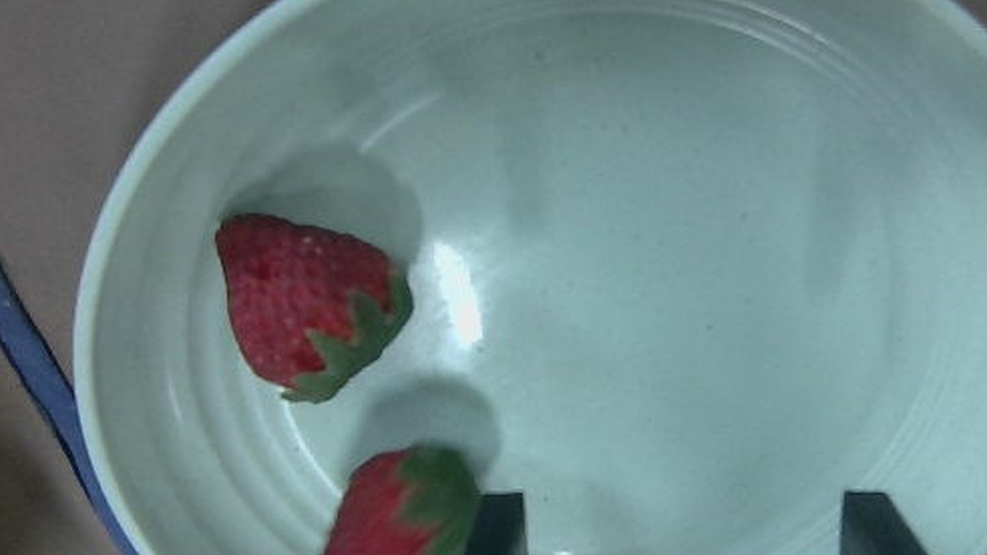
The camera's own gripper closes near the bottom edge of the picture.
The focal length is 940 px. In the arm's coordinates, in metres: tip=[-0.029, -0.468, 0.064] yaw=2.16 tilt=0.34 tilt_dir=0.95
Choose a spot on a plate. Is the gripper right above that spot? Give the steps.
Plate: pixel (734, 214)
Where the gripper would land: (645, 366)
Gap right in the picture: about 0.018 m
Gap up in the picture: about 0.035 m
Picture right, in the arm's axes = (cos(yaw), sin(yaw)) = (cos(2.16), sin(2.16)) = (-0.556, 0.831)
Picture up, in the arm's axes = (-sin(yaw), cos(yaw)) = (-0.831, -0.556)
Move = gap right * picture right + gap up * picture up = 0.018 * (-0.556, 0.831) + 0.035 * (-0.831, -0.556) = (-0.039, -0.005) m
Goal = tip + move = (-0.029, -0.468) + (-0.039, -0.005) = (-0.068, -0.473) m
Distance to move = sqrt((-0.039)^2 + (-0.005)^2) = 0.039 m
Lined up (within 0.02 m)? 0.039 >= 0.02, so no
